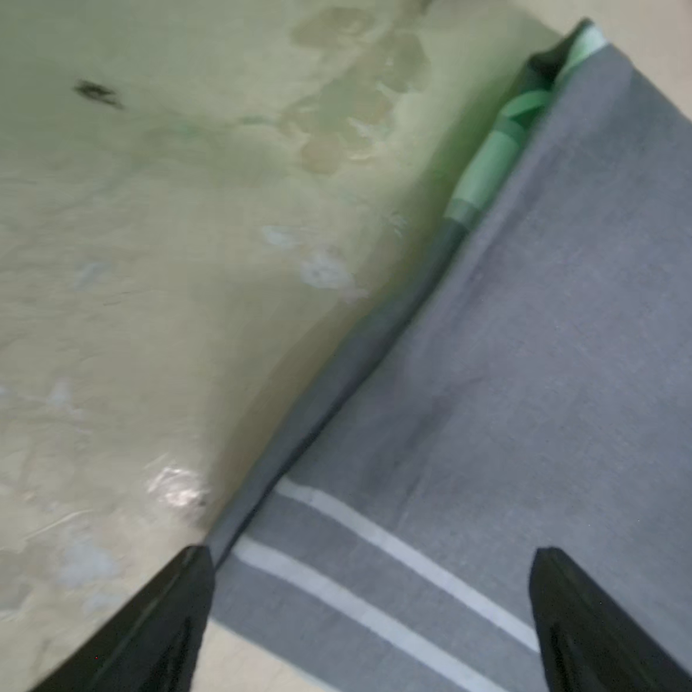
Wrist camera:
sideways and up-down TCP shift to the grey cloth at (643, 395) = right: 104 mm / up: 1 mm
the grey cloth at (643, 395) camera range = 155 mm
